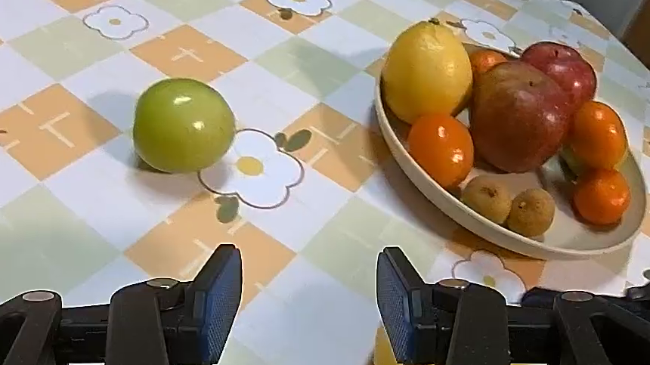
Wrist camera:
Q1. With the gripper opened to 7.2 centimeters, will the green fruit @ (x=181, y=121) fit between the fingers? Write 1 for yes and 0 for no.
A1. 1

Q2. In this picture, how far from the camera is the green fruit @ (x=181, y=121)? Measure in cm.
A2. 24.6 centimeters

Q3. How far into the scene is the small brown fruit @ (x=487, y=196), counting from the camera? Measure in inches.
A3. 11.0 inches

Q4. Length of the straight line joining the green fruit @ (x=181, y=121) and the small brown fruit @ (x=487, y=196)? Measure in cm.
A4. 15.7 centimeters

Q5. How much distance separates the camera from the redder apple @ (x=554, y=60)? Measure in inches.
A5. 13.7 inches

